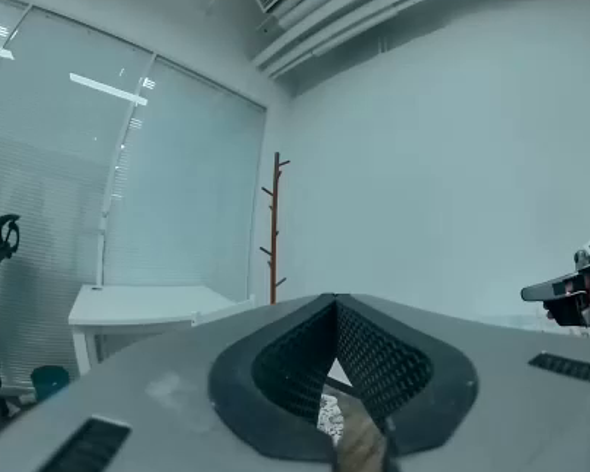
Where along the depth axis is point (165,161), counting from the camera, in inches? 53.9 inches
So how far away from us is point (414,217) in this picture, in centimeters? 116.5 centimeters
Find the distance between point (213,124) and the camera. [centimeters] 156.0 centimeters
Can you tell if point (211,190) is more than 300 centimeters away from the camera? No
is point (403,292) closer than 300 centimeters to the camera Yes
